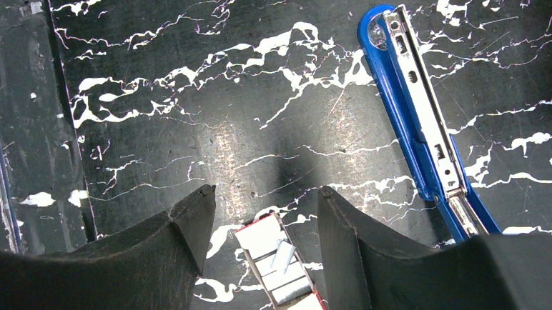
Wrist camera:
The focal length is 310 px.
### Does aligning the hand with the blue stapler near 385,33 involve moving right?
Yes

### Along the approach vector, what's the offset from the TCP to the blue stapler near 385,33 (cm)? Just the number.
12.0

